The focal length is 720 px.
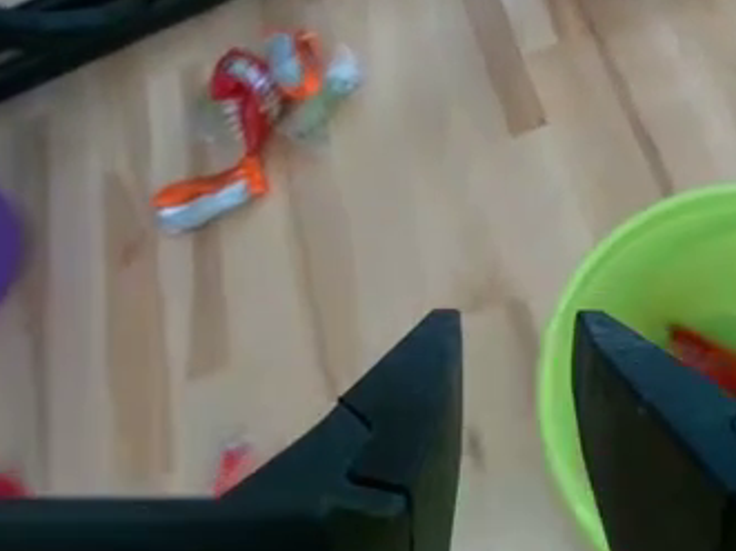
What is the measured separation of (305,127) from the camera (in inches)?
18.32

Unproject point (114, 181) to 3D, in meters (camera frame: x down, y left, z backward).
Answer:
(-0.067, 0.175, -0.532)

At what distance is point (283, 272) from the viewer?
1.483ft

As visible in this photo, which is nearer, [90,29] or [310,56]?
[310,56]

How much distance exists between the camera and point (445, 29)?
1.525 ft

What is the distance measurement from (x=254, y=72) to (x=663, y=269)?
0.974ft

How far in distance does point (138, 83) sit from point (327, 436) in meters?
0.54

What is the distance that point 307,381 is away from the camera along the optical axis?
1.382 ft

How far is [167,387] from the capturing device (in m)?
0.46

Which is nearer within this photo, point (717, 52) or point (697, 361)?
point (697, 361)

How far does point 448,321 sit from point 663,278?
22.0 centimetres

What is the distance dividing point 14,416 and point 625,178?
1.332 feet

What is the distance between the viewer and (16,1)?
25.64 inches

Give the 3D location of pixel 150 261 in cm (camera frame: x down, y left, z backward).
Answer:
(-1.0, 14.0, -49.5)

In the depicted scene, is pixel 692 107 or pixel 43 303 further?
pixel 43 303

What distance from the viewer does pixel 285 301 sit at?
0.44 m

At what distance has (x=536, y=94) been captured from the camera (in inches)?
16.64

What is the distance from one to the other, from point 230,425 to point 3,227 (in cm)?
22.0

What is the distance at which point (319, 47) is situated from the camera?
1.631 feet

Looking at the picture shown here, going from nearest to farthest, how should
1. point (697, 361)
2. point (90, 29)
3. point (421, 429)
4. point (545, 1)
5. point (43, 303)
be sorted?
1. point (421, 429)
2. point (697, 361)
3. point (545, 1)
4. point (43, 303)
5. point (90, 29)

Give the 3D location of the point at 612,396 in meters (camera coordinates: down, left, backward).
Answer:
(0.015, -0.030, -0.085)

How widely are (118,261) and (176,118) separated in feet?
0.35

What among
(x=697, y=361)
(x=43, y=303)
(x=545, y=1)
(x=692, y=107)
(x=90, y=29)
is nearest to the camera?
(x=697, y=361)
